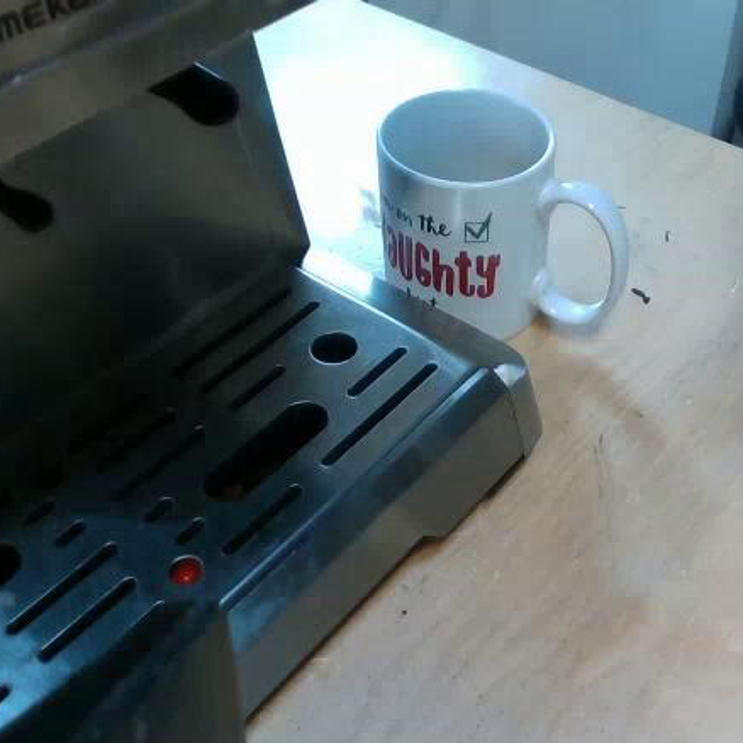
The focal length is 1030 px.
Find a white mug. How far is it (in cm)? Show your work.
Position in the image: (467, 207)
Opposite edges: (495, 92), (511, 336)
Size in pixels = sqrt((511 - 495)^2 + (336 - 92)^2) = 245 px
Physical size: about 11.5 cm
Distance = focal length * physical size / size in pixels = 1030 * 11.5 / 245 = 48.3 cm
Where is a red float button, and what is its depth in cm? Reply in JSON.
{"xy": [185, 572], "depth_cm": 34.0}
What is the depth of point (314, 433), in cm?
39.3
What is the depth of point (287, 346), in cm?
41.4
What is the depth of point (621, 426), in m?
0.473
